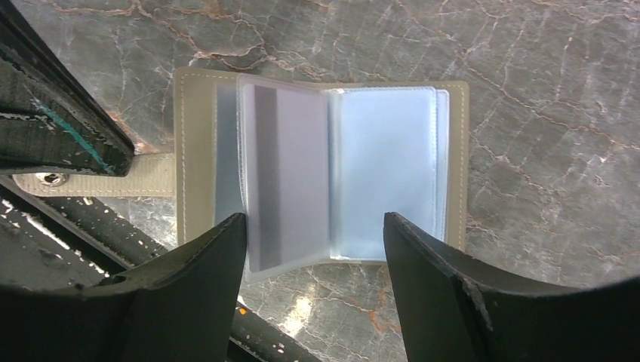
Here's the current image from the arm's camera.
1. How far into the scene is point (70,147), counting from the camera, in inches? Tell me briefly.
Somewhere near 4.8 inches.
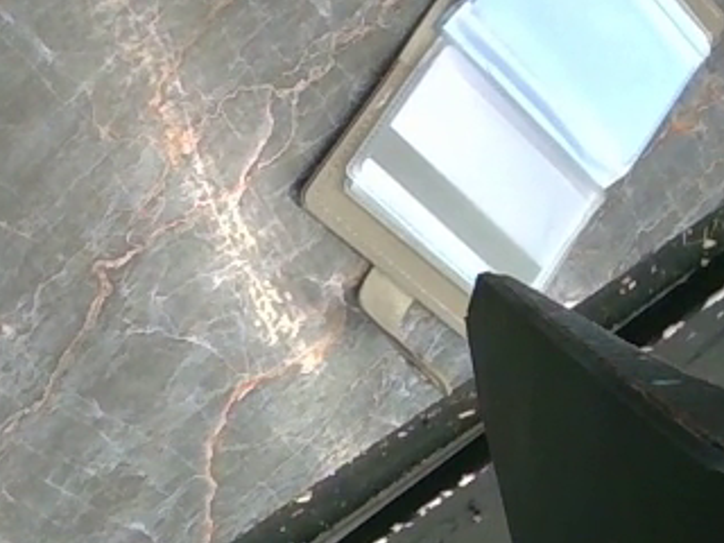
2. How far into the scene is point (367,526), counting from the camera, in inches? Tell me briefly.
Somewhere near 15.0 inches.
